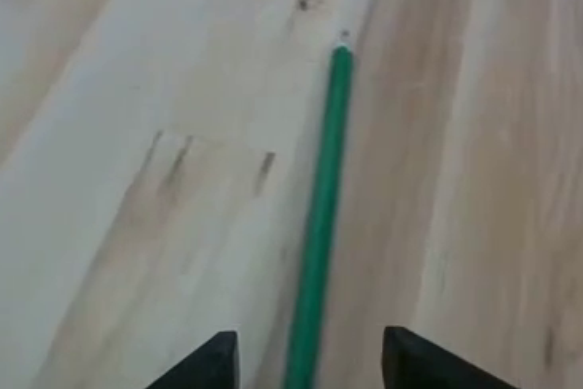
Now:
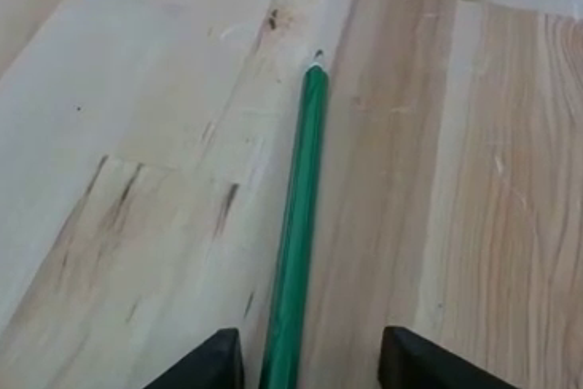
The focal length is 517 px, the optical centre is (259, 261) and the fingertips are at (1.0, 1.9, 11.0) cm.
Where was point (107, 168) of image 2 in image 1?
[162, 141]
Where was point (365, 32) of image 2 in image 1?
[385, 17]
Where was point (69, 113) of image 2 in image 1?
[128, 92]
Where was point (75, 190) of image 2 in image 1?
[136, 161]
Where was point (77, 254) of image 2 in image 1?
[139, 219]
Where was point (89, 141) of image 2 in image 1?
[146, 117]
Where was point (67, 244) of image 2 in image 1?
[131, 211]
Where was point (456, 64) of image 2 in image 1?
[471, 40]
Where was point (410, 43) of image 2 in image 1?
[429, 21]
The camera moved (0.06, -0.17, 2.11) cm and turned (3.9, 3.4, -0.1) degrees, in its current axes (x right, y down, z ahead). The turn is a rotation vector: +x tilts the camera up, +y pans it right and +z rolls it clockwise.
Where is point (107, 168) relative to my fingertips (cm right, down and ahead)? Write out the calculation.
Match in image 1: (162, 141)
Lens distortion: small
Without the rotation = (162, 141) rotated by (-3.9, -3.4, 0.1) degrees = (132, 176)
Shift in x = 132 − 107 = 25 px
Pixels from centre = 132 − 259 = -127 px
Depth = (focal length × move right − pixels from centre × move ahead) ÷ shift = (517 × 0.06 − (-127) × 2.11) ÷ 25 = (31.02 − (-267.97)) ÷ 25 = 298.99 ÷ 25 = 12.0 cm
Right of the camera = (x − centre x) × depth ÷ focal length = (107 − 259) × 12.0 ÷ 517 = -3.5 cm
Down from the camera = (y − centre y) × depth ÷ focal length = (168 − 261) × 12.0 ÷ 517 = -2.2 cm
From the fingertips = (right, down, depth) − fingertips = (-3.5, -2.2, 12.0) − (1.0, 1.9, 11.0) = (-4.5, -4.1, 1.0) cm
Would the fingertips close on that exact spot? no
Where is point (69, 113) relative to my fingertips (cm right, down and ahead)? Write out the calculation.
Match in image 1: (128, 92)
Lens distortion: small
Without the rotation = (128, 92) rotated by (-3.9, -3.4, 0.1) degrees = (98, 127)
Shift in x = 98 − 69 = 29 px
Pixels from centre = 98 − 259 = -161 px
Depth = (focal length × move right − pixels from centre × move ahead) ÷ shift = (517 × 0.06 − (-161) × 2.11) ÷ 29 = (31.02 − (-339.71)) ÷ 29 = 370.73 ÷ 29 = 12.8 cm
Right of the camera = (x − centre x) × depth ÷ focal length = (69 − 259) × 12.8 ÷ 517 = -4.7 cm
Down from the camera = (y − centre y) × depth ÷ focal length = (113 − 261) × 12.8 ÷ 517 = -3.7 cm
From the fingertips = (right, down, depth) − fingertips = (-4.7, -3.7, 12.8) − (1.0, 1.9, 11.0) = (-5.7, -5.6, 1.8) cm
Would the fingertips close on that exact spot? no
